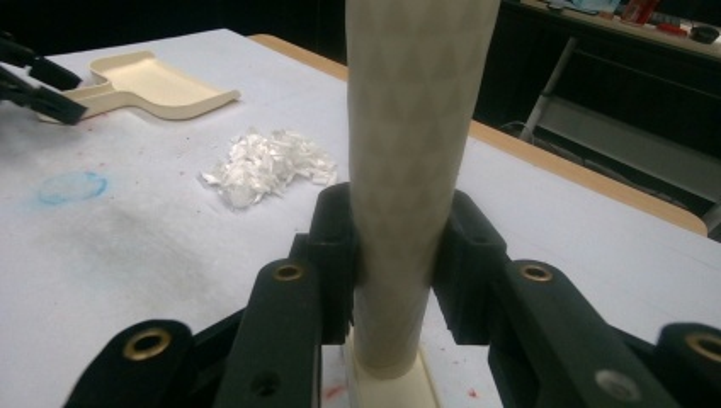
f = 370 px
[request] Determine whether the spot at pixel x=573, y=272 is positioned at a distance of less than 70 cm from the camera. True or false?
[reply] True
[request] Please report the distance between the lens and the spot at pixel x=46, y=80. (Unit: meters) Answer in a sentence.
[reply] The spot at pixel x=46, y=80 sits 0.389 m from the camera.
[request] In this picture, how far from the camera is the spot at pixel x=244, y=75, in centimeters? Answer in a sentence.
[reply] The camera sees the spot at pixel x=244, y=75 at a depth of 54.3 cm.
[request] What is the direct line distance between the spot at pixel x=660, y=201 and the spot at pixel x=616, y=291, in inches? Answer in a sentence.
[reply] A string stretched from the spot at pixel x=660, y=201 to the spot at pixel x=616, y=291 would measure 9.6 in.
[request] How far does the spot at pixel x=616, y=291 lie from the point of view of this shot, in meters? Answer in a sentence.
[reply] Measured from the camera, the spot at pixel x=616, y=291 is 0.313 m away.
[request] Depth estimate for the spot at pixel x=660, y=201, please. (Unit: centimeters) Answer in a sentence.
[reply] From the viewpoint of this photo, the spot at pixel x=660, y=201 is 47.2 cm away.
